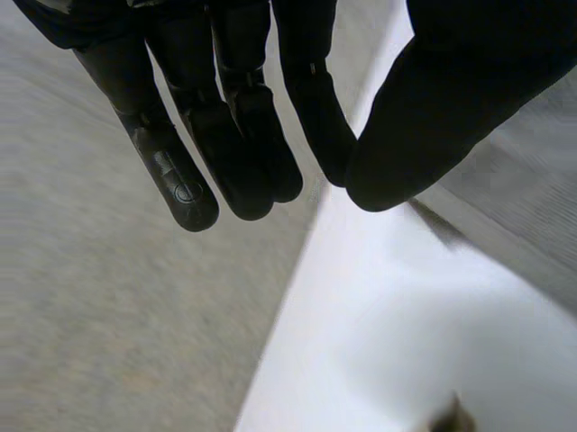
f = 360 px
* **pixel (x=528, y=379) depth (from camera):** 0.186 m
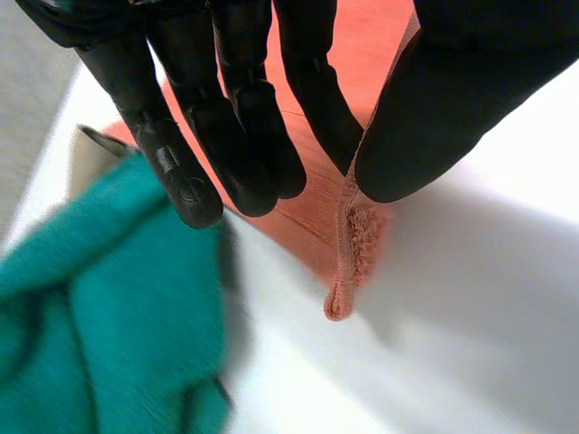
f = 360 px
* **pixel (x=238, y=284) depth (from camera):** 0.245 m
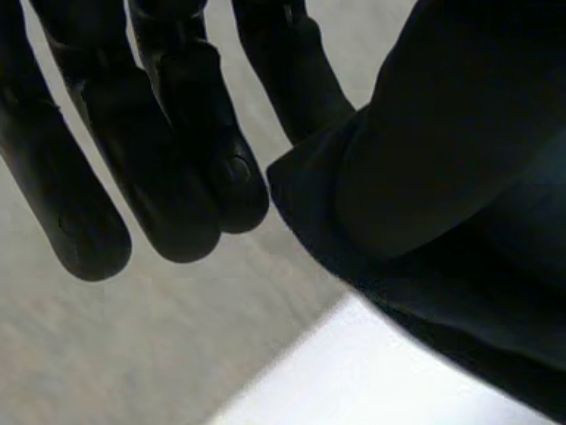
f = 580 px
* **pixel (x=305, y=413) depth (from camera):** 0.526 m
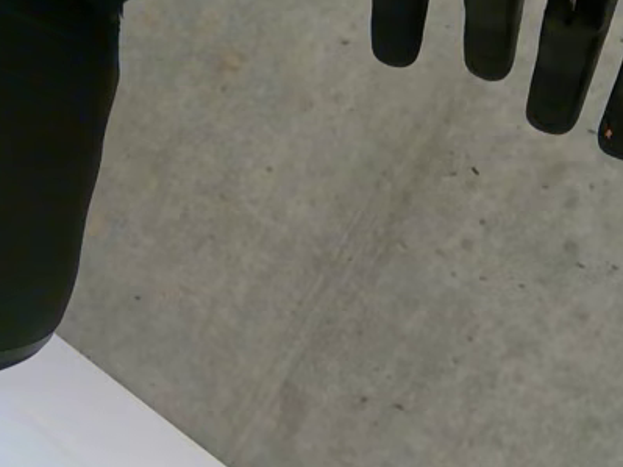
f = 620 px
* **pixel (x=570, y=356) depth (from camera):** 0.584 m
